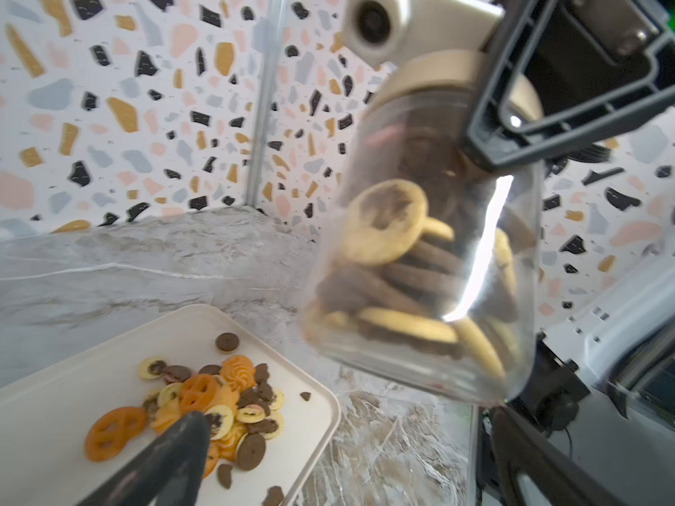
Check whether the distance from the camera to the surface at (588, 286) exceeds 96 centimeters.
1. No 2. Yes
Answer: 1
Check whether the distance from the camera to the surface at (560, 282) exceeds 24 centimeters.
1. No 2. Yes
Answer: 2
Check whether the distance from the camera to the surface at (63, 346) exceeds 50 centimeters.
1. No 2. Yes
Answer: 1
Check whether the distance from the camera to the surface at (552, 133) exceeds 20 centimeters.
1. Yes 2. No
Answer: 2
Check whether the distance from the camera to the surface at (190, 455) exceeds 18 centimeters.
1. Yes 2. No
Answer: 2
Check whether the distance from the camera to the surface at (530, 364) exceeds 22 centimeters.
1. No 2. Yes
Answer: 1
